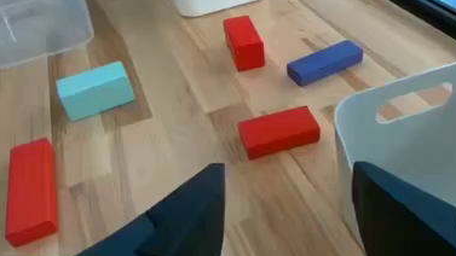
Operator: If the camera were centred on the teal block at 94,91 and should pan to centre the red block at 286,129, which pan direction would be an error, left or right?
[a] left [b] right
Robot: [a]
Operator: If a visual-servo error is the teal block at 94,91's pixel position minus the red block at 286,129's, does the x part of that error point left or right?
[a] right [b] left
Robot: [b]
